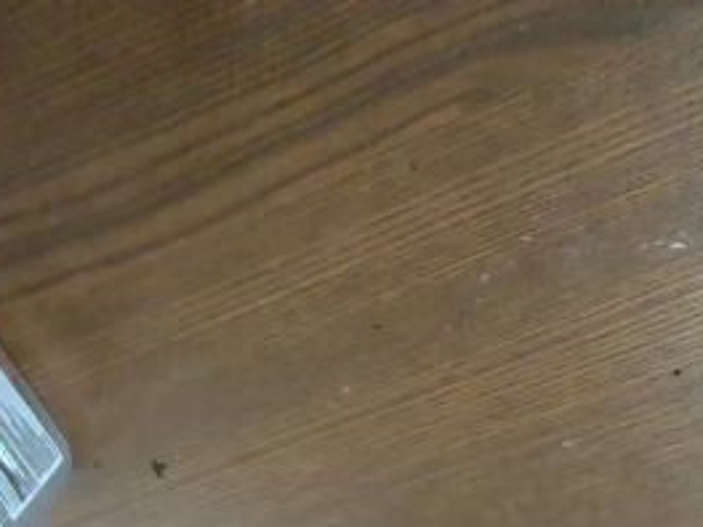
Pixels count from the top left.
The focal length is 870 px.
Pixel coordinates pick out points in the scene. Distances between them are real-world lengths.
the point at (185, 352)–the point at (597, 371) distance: 12 cm
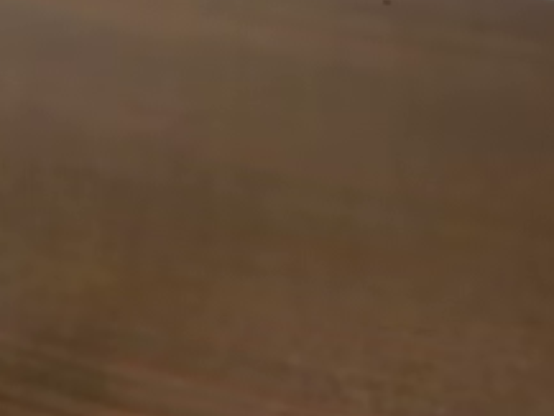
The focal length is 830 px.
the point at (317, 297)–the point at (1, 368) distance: 13 cm
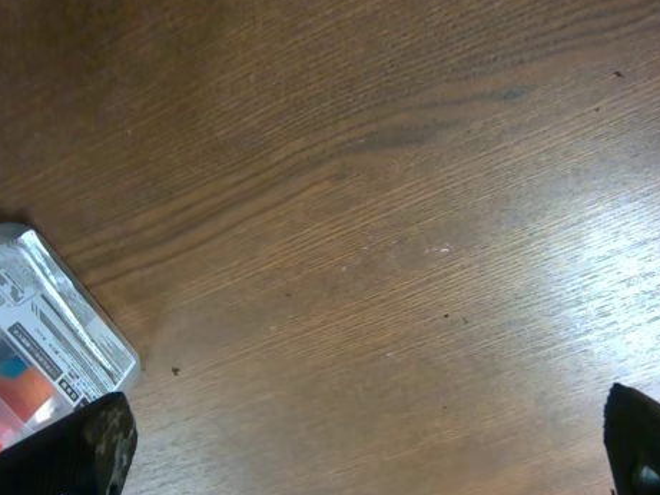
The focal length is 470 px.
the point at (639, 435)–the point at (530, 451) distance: 25 cm
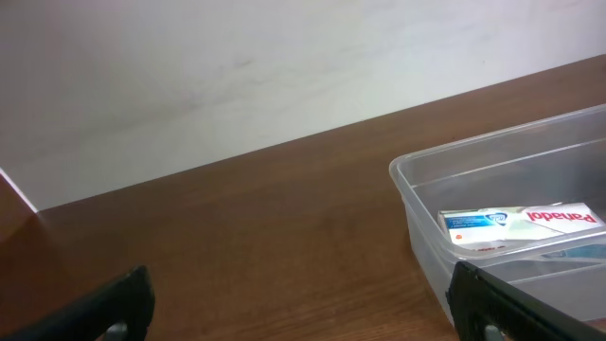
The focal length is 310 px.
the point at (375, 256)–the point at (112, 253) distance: 38 cm
